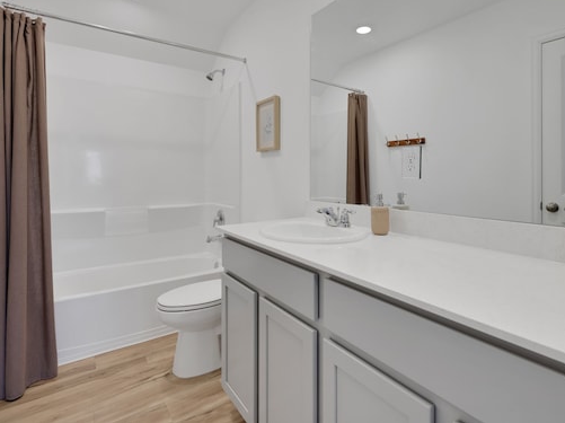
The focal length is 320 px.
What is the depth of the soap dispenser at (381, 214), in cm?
139.3
